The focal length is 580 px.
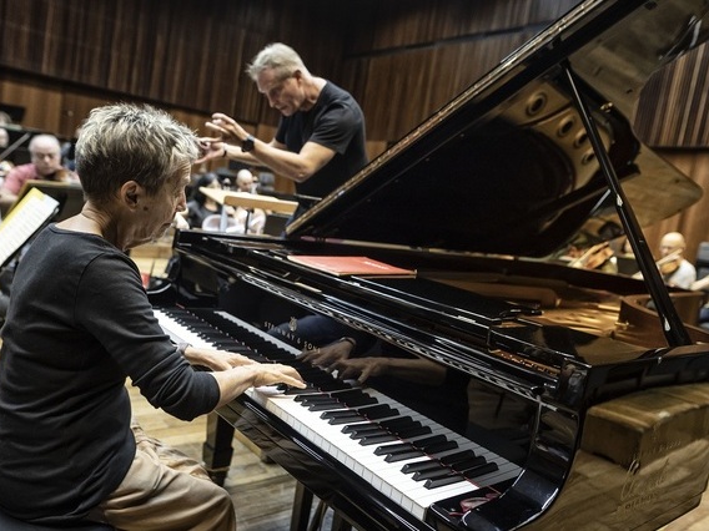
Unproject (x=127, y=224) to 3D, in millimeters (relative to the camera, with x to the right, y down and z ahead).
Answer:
(-493, -88, 1230)

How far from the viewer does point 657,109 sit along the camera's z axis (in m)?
9.23

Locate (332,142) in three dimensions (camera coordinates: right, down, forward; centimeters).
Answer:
(-10, -57, 269)

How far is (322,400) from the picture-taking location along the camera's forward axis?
1.44 metres

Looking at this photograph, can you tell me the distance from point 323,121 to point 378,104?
37.0 ft

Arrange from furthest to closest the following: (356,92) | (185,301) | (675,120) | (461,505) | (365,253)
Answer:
(356,92) > (675,120) > (365,253) > (185,301) > (461,505)

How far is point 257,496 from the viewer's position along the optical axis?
250cm

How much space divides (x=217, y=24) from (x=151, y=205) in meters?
12.6

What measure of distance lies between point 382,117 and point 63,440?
42.6 feet

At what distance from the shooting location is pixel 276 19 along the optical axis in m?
13.1

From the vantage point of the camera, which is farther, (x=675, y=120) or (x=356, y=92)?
(x=356, y=92)

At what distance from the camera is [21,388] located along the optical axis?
1153 millimetres

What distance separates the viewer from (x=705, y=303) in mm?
7019

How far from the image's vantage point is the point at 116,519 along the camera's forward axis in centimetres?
123

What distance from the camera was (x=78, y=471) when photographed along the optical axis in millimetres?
1175

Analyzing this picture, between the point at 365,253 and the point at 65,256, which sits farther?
the point at 365,253

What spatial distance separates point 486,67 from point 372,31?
3457 millimetres

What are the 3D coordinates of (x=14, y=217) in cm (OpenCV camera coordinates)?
(-188, -27, 310)

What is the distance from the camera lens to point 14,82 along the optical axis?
10.4 metres

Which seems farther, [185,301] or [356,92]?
[356,92]

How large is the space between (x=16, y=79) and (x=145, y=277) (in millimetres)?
8462

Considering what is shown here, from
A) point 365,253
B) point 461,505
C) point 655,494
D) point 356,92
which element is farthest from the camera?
point 356,92

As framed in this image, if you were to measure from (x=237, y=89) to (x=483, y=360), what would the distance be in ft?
42.1
